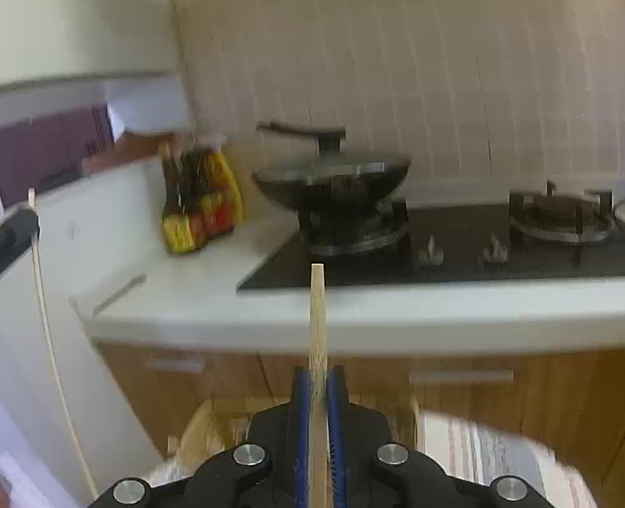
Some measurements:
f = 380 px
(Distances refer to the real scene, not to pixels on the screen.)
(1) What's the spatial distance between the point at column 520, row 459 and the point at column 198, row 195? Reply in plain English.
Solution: Around 873 mm, point to point.
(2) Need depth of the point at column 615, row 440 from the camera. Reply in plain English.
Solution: 425 mm or so.
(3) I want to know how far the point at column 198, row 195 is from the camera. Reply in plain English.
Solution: Close to 932 mm.
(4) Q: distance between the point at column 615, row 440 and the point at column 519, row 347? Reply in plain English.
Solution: Around 306 mm, point to point.
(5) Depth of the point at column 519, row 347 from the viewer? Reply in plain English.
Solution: Roughly 410 mm.
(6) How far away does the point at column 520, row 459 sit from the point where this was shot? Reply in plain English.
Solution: Somewhere near 317 mm.
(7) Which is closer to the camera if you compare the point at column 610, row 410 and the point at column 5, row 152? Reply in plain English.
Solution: The point at column 610, row 410 is the nearer one.
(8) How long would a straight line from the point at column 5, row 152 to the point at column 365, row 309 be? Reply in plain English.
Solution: Roughly 1775 mm in a straight line.
